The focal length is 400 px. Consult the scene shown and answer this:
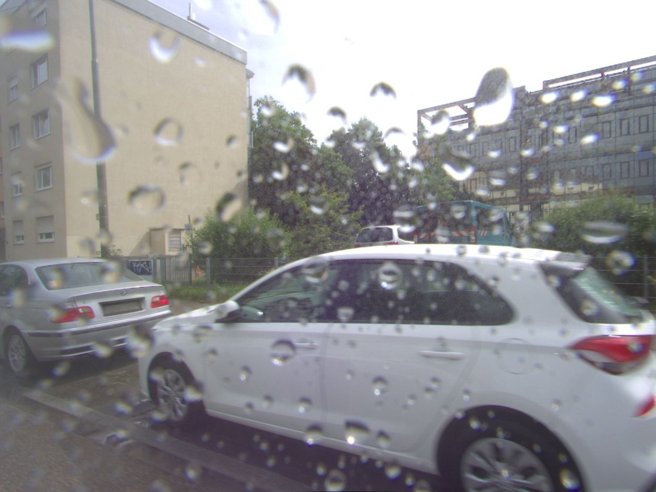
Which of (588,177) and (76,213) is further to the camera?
(588,177)

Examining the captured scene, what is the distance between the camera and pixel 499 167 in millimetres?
42516

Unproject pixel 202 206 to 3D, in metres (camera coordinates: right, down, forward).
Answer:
(-8.51, -2.59, 27.92)

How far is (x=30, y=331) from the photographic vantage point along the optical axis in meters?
4.91

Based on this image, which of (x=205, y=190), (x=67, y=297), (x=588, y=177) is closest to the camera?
(x=67, y=297)

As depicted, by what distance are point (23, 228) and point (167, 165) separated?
9.29 meters

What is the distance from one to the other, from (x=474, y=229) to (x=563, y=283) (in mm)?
10002

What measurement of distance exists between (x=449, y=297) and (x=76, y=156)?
2444 centimetres

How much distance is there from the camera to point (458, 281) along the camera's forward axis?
2.27 m

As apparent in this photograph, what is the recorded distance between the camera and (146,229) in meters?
24.8

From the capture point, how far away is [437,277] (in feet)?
7.66

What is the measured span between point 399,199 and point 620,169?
2042cm

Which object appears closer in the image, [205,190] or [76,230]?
[76,230]

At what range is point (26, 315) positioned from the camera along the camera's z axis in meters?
5.00

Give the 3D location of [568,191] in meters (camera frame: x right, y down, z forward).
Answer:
(23.77, -5.19, 38.68)

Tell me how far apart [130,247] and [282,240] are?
1395 cm

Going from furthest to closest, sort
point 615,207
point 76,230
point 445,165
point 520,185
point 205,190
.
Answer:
point 520,185, point 205,190, point 76,230, point 445,165, point 615,207

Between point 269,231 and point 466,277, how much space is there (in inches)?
469

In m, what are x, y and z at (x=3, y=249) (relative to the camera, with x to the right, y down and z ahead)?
(-21.77, 0.26, 28.15)

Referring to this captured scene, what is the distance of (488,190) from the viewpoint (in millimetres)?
43535

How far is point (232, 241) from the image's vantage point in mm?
13215

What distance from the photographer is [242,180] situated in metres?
30.8
